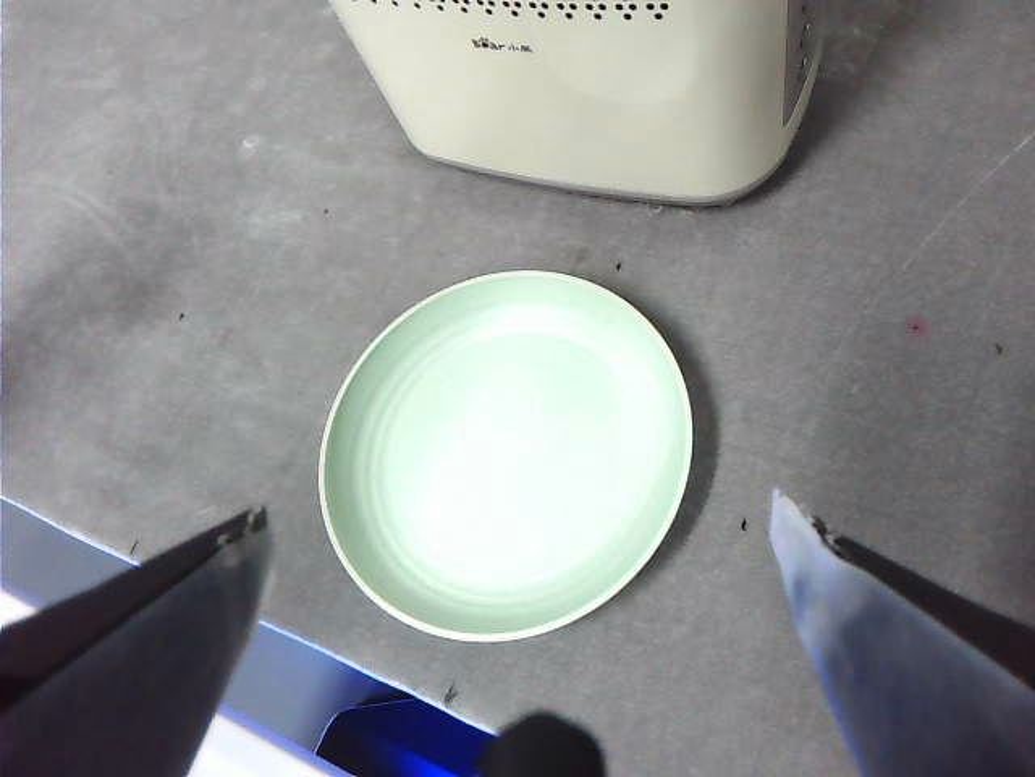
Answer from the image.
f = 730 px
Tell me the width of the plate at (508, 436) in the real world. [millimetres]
Approximately 196mm.
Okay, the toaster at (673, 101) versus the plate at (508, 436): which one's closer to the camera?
The toaster is nearer.
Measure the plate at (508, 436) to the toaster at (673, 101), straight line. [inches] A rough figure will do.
It's about 7in.
